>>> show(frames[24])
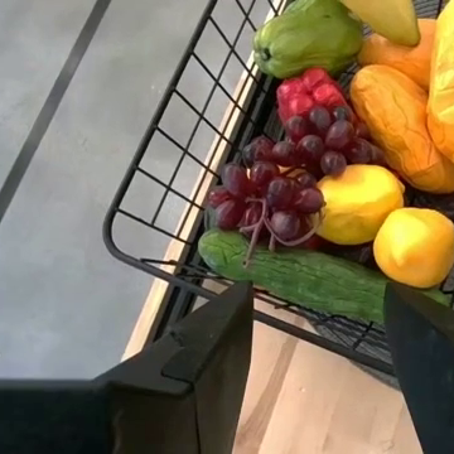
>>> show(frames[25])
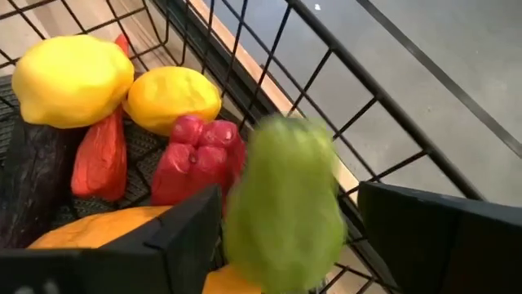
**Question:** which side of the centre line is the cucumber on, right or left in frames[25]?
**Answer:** left

